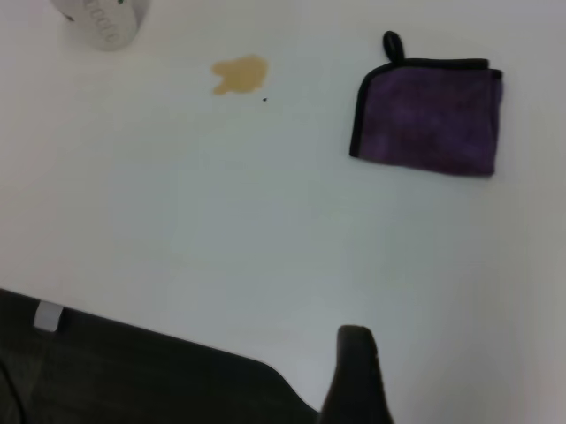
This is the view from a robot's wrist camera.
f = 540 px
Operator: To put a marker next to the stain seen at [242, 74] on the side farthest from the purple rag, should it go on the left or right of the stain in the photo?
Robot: left
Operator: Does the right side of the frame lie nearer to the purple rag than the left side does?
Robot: yes
